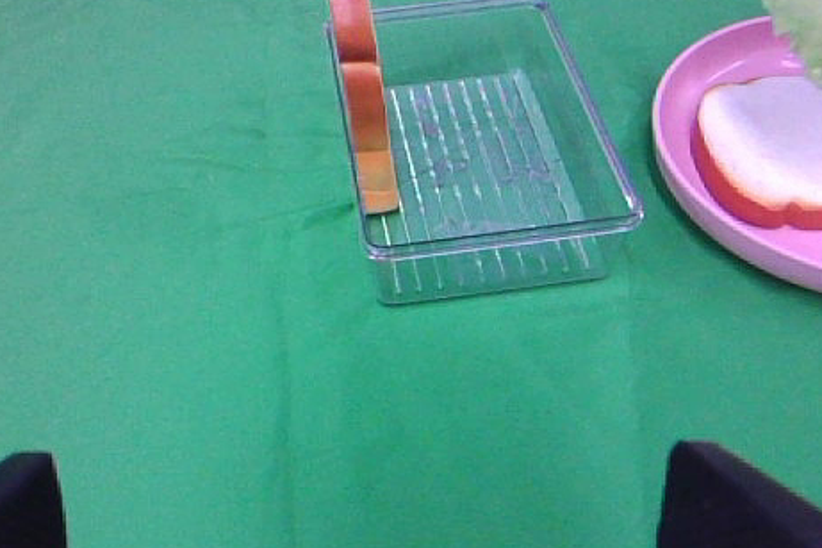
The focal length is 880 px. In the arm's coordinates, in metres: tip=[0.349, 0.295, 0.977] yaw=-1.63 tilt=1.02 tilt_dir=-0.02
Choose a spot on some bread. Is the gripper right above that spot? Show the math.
Bread: pixel (796, 154)
Spot straight below the gripper: below the image
Error right in the image ≈ 0.222 m
Error up in the image ≈ 0.285 m
Image right, in the arm's axes = (cos(yaw), sin(yaw)) = (cos(-1.63), sin(-1.63)) = (-0.059, -0.998)
Image up, in the arm's axes = (-sin(yaw), cos(yaw)) = (0.998, -0.059)
Move = error right · image right + error up · image up = 0.222 · (-0.059, -0.998) + 0.285 · (0.998, -0.059) = (0.271, -0.238) m
Goal = tip + move = (0.349, 0.295) + (0.271, -0.238) = (0.620, 0.057) m
Distance to move = √(0.271² + (-0.238)²) = 0.361 m
Lined up (within 0.02 m)? 0.361 ≥ 0.02, so no
